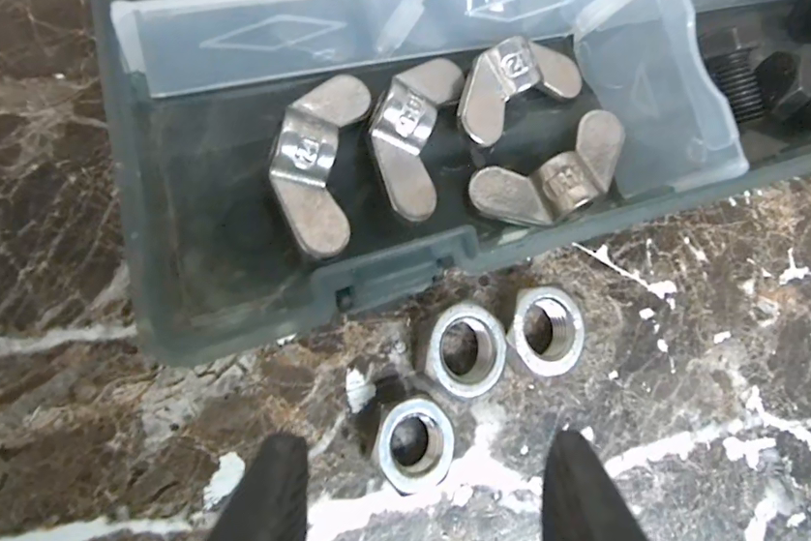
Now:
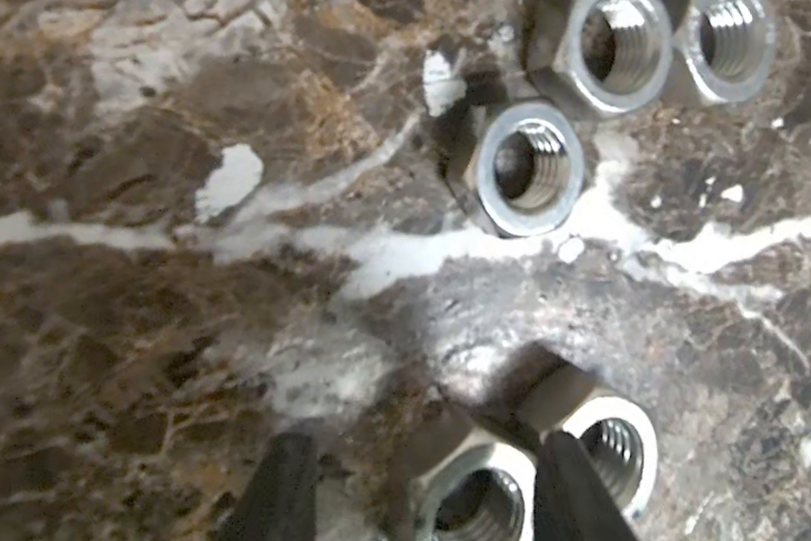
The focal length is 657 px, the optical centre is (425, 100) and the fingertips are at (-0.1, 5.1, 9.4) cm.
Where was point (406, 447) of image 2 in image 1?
out of view
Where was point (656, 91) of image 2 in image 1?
[497, 378]
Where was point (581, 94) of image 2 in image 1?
[445, 388]
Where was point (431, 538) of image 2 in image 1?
out of view
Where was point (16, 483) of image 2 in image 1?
out of view
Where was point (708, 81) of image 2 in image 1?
[536, 364]
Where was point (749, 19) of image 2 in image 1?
[561, 314]
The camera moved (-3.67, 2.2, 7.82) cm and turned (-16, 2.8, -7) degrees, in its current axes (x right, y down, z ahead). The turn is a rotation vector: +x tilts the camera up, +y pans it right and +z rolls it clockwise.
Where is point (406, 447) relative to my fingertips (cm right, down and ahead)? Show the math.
Match in image 1: out of view, so can't triangulate
Depth by eye ≈ 11.2 cm
Right of the camera ≈ -0.3 cm
Down from the camera ≈ 5.5 cm
From the fingertips = (right, down, depth) - fingertips = (-0.3, 5.5, 11.2) - (-0.1, 5.1, 9.4) = (-0.2, 0.4, 1.8) cm
Between the fingers? maybe
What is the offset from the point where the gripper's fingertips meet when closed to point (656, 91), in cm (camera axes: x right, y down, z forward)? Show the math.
Match in image 1: (497, 378)
Lens distortion: small
Corrected for the turn = (497, 378) rotated by (16, -2.8, 7) degrees = (439, 184)
Parallax in x = 439 - 656 = -217 px
Pixels from centre = 439 - 425 = 14 px
Depth = (focal length × move right - pixels from centre × move ahead) / parallax = (657 × (-3.67) - 14 × 7.82) / (-217) = (-2411.19 - 109.48) / (-217) = -2520.67 / (-217) = 11.6 cm
Right of the camera = (x - centre x) × depth / focal length = (656 - 425) × 11.6 / 657 = 4.1 cm
Down from the camera = (y - centre y) × depth / focal length = (91 - 100) × 11.6 / 657 = -0.2 cm
From the fingertips = (right, down, depth) - fingertips = (4.1, -0.2, 11.6) - (-0.1, 5.1, 9.4) = (4.2, -5.3, 2.2) cm
Between the fingers? no
